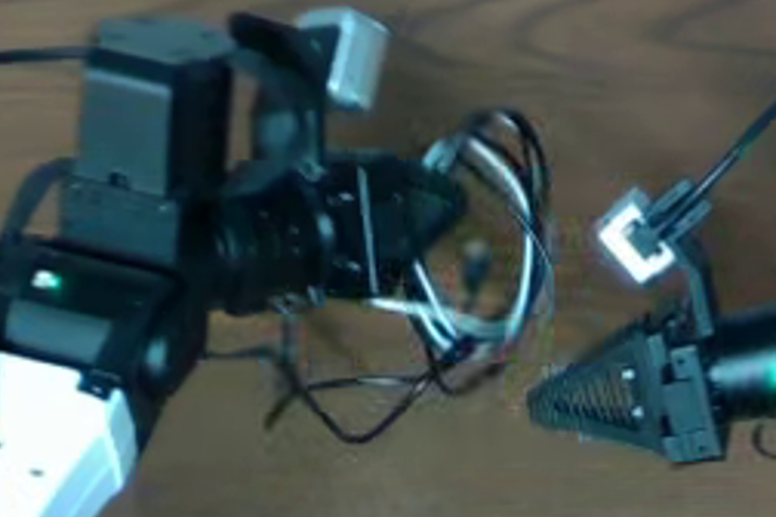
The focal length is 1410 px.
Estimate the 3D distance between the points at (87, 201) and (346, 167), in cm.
12.3
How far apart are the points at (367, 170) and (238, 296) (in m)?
0.079
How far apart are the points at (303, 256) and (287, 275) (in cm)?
1.1
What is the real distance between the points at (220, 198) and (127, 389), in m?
0.127
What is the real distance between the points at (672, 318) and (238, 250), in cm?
23.5
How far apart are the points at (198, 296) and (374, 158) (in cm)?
11.7
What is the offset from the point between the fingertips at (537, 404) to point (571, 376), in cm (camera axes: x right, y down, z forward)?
1.6, -1.4, -2.0
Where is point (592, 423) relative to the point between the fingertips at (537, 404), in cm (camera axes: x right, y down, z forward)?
2.8, 1.0, -1.6
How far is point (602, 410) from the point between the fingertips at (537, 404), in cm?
3.5
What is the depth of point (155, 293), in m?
0.524
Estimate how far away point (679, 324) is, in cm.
71.4
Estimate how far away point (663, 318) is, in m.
0.714
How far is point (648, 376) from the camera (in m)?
0.715
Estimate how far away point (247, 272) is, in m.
0.611
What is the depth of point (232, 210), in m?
0.606
